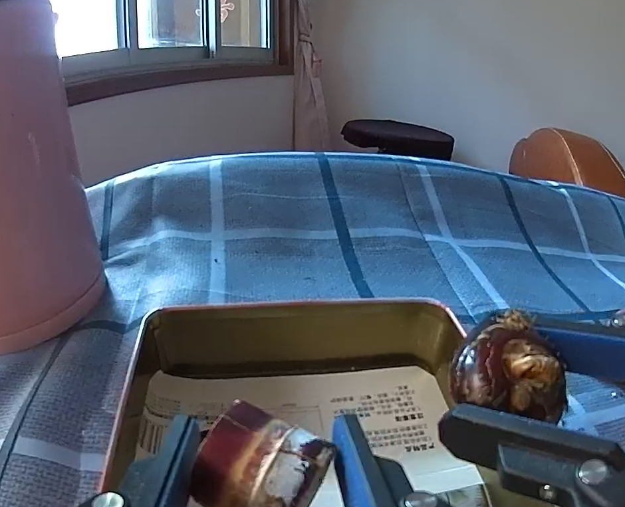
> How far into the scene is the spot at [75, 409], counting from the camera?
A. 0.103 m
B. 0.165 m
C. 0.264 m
B.
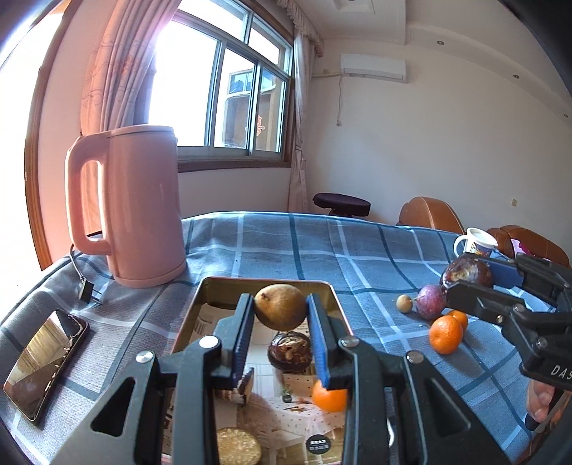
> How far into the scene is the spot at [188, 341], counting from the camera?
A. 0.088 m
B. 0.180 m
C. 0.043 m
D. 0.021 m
B.
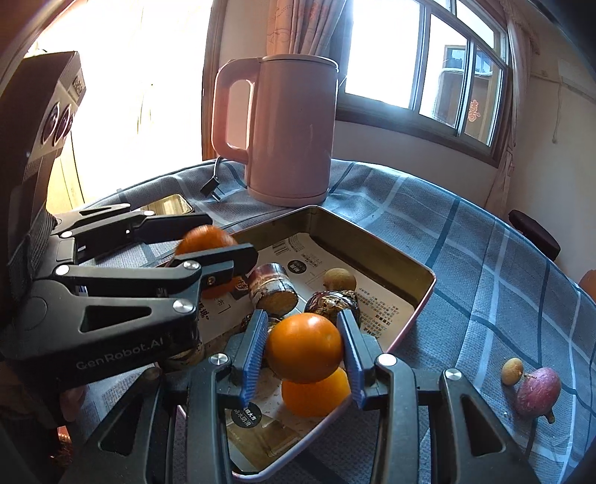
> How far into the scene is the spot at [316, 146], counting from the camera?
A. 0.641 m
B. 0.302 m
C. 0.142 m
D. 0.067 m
B.
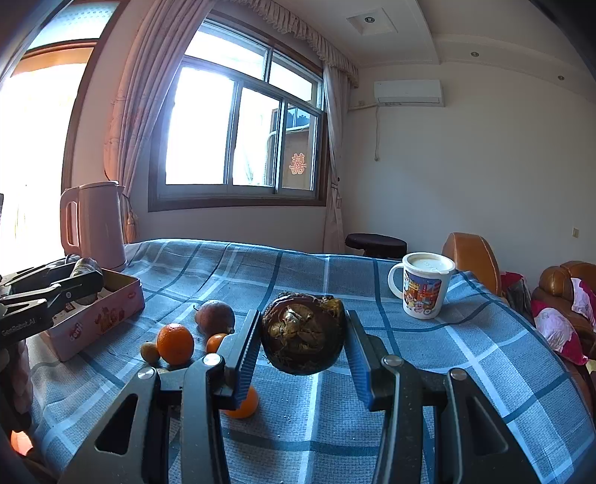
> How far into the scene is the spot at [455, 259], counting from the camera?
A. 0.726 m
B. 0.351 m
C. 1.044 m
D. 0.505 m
C.
